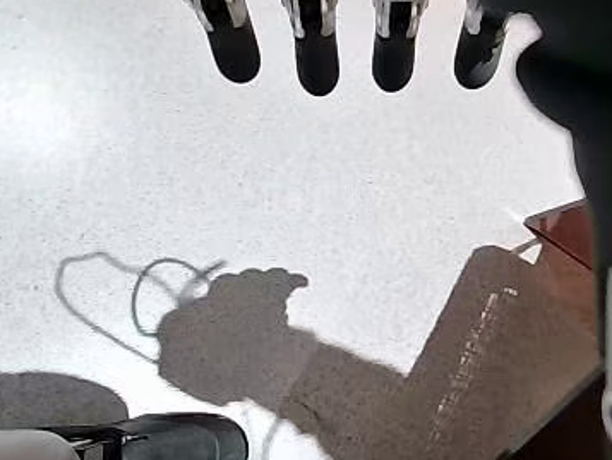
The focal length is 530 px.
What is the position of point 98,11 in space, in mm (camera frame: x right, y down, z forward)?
(-220, -233, 584)

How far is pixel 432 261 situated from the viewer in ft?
1.818

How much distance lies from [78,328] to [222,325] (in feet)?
0.414

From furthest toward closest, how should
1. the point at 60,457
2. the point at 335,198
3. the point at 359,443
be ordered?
the point at 335,198 → the point at 359,443 → the point at 60,457

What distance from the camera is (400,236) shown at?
55.8 cm

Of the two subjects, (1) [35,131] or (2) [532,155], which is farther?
(2) [532,155]

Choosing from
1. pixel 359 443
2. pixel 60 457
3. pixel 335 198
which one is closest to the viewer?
pixel 60 457

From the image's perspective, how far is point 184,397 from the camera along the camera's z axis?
49.2 cm

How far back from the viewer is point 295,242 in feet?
1.778

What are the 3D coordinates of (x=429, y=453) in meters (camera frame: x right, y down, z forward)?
(0.117, 0.211, 0.502)

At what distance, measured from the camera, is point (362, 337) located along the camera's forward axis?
1.720 ft

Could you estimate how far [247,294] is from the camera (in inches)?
20.56

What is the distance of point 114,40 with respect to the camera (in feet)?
1.894

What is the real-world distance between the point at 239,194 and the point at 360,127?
0.155 m

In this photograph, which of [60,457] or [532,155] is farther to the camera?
[532,155]

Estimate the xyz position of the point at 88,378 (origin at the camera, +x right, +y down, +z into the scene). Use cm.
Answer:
(-19.1, 13.1, 48.3)

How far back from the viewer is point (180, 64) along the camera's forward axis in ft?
1.904

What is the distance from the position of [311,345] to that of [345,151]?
0.685ft

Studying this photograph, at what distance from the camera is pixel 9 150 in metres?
0.526

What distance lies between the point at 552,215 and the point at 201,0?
0.546 m

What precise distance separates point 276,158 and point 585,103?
20.14 inches

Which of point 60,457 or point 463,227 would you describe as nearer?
point 60,457

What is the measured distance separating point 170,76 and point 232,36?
17.61 inches
